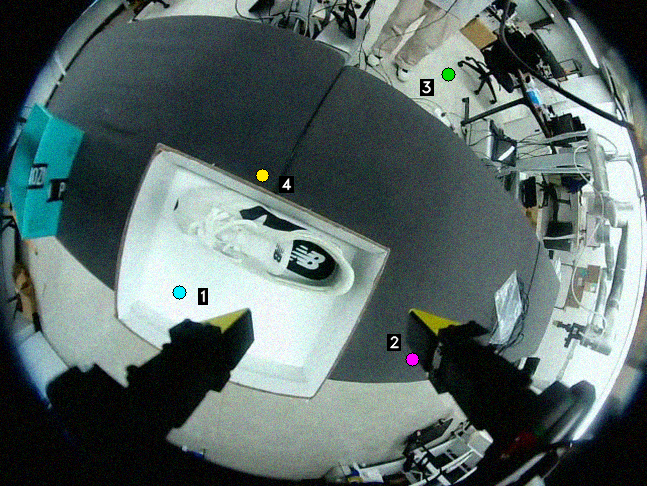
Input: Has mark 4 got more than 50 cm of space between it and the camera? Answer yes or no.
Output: no
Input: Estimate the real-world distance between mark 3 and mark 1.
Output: ~248.9 cm
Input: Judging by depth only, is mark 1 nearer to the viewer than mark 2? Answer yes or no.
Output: yes
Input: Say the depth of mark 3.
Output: ~137.0 cm
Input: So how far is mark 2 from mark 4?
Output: ~56.7 cm
